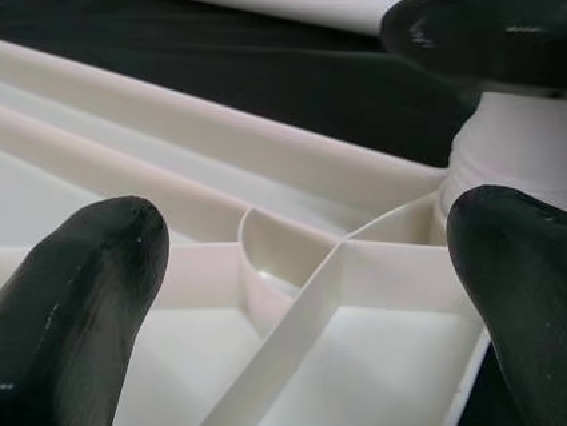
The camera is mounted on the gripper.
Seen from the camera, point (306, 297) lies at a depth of 17.3 centimetres.
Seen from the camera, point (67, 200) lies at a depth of 23.8 centimetres.
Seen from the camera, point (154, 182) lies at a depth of 22.9 centimetres.
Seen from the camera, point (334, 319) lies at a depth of 18.4 centimetres.
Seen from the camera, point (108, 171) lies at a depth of 24.2 centimetres.
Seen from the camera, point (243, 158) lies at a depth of 25.4 centimetres.
